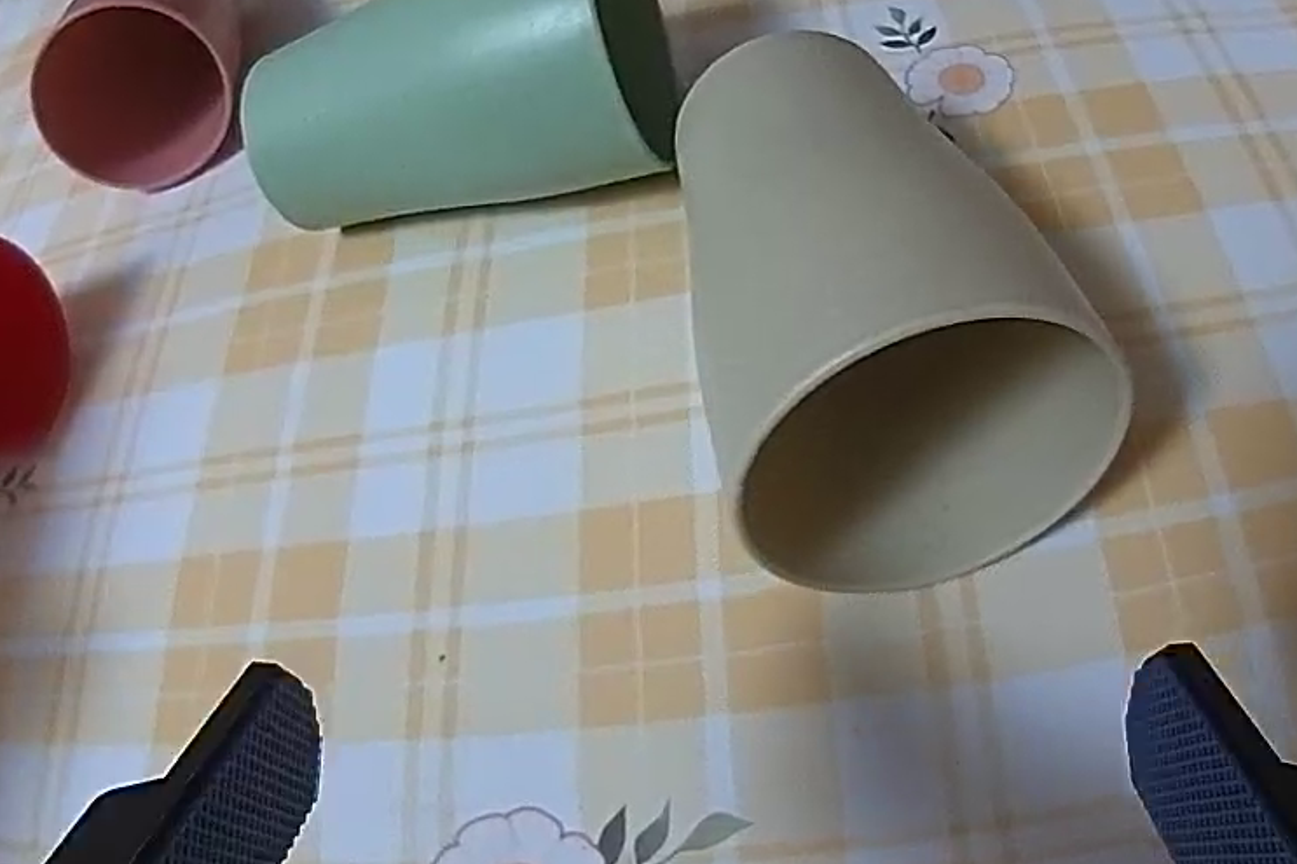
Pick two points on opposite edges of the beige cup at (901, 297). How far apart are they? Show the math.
True size ≈ 6.4 cm
Edge pixels: (694, 351), (1059, 257)
Apparent size = √((1059 - 694)² + (351 - 257)²) = 377 px
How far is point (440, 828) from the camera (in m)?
0.195
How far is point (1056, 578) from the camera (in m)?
0.200
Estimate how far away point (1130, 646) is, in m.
0.189
